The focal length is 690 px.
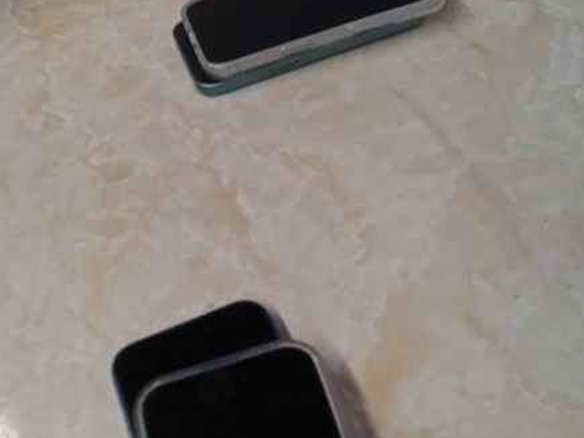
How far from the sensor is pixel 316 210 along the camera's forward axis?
331mm

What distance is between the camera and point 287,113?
371mm

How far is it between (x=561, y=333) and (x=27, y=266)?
249 mm

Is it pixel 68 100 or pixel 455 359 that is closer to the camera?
pixel 455 359

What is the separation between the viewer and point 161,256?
32.2 centimetres

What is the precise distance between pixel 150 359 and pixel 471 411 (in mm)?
132

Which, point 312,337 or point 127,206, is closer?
point 312,337

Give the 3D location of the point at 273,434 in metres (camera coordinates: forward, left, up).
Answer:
(0.246, 0.006, -0.079)

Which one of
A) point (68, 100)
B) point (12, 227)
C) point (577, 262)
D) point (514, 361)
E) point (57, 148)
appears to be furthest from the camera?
point (68, 100)

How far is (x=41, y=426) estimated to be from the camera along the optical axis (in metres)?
0.275

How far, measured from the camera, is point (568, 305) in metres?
0.291

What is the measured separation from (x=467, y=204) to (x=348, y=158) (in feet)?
0.211

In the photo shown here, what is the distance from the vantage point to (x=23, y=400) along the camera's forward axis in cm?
28.2

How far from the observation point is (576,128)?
1.149 feet

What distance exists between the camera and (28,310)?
309 mm

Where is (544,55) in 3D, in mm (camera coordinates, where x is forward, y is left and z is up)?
(384, -147, 93)

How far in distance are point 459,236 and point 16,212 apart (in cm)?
22.4

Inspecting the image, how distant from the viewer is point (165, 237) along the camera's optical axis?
32.9cm

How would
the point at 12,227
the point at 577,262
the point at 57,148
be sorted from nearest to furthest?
the point at 577,262
the point at 12,227
the point at 57,148

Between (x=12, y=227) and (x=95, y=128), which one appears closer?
(x=12, y=227)

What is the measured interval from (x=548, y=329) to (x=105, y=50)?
12.01 inches

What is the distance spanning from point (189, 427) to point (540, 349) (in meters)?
0.147

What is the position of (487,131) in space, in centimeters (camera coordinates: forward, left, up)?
(35.3, -10.2, 4.5)
